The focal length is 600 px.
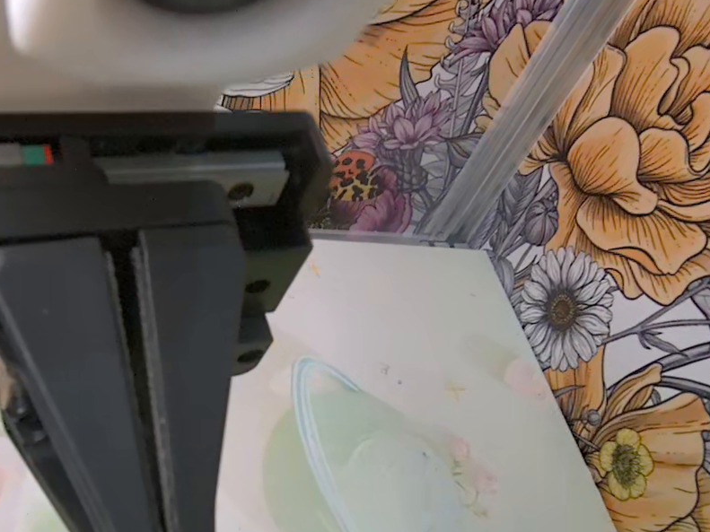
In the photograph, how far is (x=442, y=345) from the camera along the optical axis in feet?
2.354

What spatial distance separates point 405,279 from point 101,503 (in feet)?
2.249

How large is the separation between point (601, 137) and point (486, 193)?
14.5cm

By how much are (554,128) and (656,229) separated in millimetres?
170

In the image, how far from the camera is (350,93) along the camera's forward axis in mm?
697

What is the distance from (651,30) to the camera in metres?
0.684

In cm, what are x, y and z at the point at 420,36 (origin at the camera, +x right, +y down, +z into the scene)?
(5.3, -20.6, 68.2)

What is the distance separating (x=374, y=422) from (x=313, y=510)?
4.62 inches

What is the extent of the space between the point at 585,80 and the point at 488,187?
0.141 metres

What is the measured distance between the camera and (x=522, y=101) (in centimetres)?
76.7

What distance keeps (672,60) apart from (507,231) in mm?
223

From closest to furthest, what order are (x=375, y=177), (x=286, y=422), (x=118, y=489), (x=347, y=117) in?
(x=118, y=489)
(x=286, y=422)
(x=347, y=117)
(x=375, y=177)

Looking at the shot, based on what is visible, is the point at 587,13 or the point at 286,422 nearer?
the point at 286,422

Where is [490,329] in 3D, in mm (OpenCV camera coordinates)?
(149, 77, 766)

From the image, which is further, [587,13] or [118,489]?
[587,13]

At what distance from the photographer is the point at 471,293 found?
0.796 meters

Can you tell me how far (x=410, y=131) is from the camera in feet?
2.480

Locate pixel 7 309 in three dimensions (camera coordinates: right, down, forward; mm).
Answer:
(-58, 6, 91)

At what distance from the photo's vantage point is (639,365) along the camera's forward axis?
2.152 feet

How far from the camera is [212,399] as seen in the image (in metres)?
0.107

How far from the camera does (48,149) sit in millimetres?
110

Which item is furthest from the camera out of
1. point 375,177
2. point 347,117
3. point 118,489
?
point 375,177

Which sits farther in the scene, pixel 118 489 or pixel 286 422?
pixel 286 422
